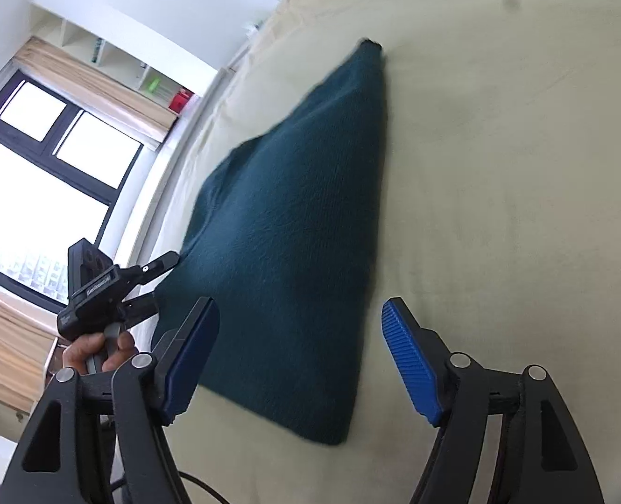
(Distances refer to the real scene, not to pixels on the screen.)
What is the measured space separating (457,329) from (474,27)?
0.863 feet

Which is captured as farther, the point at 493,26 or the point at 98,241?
the point at 98,241

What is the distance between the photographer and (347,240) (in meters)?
0.191

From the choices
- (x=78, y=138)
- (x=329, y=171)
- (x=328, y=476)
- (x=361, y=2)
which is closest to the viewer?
(x=328, y=476)

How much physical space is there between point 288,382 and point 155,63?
226.8cm

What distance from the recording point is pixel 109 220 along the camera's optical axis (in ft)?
6.584

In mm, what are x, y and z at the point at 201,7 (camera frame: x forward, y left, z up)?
(1301, 712, 1599)

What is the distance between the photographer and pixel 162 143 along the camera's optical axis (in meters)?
2.154

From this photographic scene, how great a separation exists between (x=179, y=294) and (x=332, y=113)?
0.783ft

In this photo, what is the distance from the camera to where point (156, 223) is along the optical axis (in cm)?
129.9

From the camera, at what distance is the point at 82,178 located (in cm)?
185.0

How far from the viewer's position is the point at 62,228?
5.768 ft

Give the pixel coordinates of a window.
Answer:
[28, 171]

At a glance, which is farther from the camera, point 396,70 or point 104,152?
point 104,152

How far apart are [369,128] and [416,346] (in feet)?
0.595

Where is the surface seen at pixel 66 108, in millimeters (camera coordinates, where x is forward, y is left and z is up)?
(1644, 2167, 1234)

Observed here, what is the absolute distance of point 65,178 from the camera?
1.743 m

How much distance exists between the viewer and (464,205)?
0.491ft
